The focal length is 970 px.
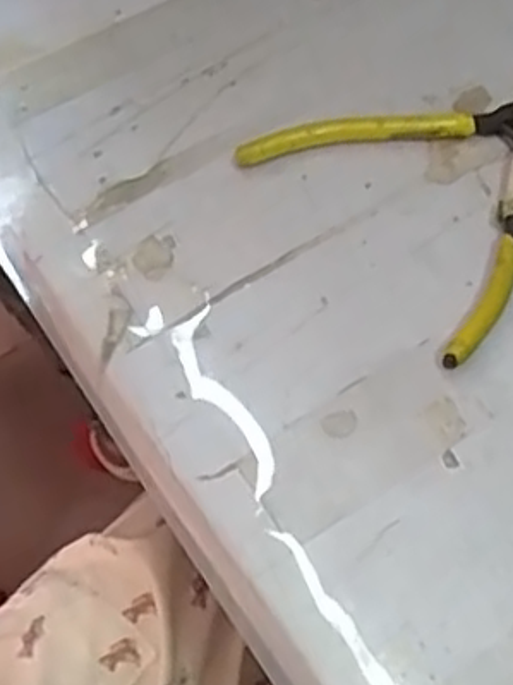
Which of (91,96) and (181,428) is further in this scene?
(91,96)

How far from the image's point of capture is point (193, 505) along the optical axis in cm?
34.6

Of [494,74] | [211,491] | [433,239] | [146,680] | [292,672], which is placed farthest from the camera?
[146,680]

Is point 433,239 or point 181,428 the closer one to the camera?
point 181,428

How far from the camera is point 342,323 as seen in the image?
1.227ft

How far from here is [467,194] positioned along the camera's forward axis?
40.5cm

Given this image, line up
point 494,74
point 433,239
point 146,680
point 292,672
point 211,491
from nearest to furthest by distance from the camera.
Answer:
point 292,672 < point 211,491 < point 433,239 < point 494,74 < point 146,680

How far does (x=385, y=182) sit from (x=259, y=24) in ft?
0.370

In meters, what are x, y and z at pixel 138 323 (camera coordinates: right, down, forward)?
(-0.046, -0.008, 0.377)

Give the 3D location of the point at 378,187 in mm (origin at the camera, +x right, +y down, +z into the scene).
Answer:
(52, -66, 405)

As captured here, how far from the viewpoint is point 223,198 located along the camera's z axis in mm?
406

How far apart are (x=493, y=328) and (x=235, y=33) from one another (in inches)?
7.76

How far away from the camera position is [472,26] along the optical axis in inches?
17.83

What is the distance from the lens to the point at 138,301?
381mm

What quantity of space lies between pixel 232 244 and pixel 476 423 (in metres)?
0.120

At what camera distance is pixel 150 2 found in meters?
0.469

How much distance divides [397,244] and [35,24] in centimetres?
21.5

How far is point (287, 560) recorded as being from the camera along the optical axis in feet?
1.086

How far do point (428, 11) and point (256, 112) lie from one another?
0.107m

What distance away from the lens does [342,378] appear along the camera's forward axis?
1.185 feet

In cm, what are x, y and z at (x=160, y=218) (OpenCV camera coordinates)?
(-4.0, -5.2, 40.3)

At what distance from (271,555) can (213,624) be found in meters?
0.216

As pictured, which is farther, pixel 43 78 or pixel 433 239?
pixel 43 78
